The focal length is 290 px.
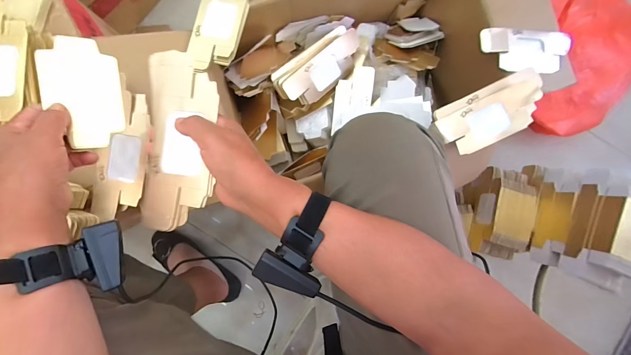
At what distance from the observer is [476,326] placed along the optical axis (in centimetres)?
23.0

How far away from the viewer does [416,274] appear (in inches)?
10.11

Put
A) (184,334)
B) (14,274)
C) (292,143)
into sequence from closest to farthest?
(14,274) → (184,334) → (292,143)

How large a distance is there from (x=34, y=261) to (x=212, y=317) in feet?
1.758

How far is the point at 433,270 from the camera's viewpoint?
0.259 m

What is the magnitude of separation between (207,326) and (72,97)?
1.927 feet

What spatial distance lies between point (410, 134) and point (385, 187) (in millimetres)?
65

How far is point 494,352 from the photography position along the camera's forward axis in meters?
0.214

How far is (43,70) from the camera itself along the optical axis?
33.6 centimetres

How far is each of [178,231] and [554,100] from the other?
984 mm

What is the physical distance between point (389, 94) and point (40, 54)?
0.580 metres

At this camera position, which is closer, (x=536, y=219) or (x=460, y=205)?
(x=536, y=219)

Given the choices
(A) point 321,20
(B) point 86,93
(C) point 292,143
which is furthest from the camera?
(C) point 292,143

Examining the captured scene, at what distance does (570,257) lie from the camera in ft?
1.757

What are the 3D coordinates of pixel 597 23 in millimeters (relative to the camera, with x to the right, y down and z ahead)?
(592, -325, 610)

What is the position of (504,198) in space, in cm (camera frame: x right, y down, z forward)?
(41.4, 4.7, 63.5)

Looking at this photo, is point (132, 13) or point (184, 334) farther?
point (132, 13)

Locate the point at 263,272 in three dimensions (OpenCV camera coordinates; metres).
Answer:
(-0.054, 0.098, 0.298)

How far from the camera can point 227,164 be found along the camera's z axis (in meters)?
0.277

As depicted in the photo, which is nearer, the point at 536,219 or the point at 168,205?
the point at 168,205

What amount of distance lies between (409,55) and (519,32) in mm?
199

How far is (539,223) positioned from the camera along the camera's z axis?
627mm

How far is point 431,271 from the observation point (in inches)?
10.18
